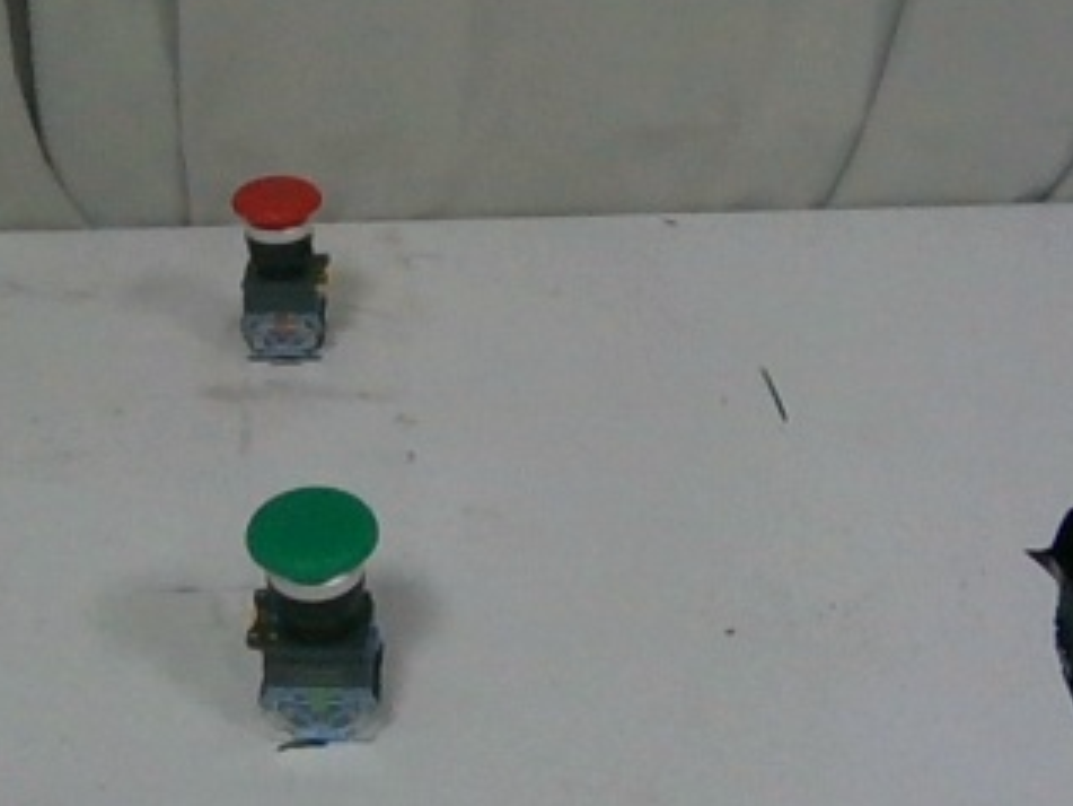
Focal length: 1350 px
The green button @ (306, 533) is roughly 3.7 centimetres across.
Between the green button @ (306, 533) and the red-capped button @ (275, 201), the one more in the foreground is the green button.
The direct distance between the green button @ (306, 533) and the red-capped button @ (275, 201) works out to 21.3 centimetres.
